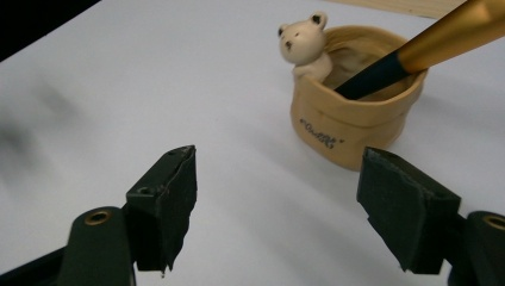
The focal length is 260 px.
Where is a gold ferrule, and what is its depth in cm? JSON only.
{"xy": [471, 26], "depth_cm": 11.2}
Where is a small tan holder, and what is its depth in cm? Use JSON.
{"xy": [341, 125], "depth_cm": 16.1}
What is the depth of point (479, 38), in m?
0.113
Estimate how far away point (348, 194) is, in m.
0.187
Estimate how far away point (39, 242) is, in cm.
23.2
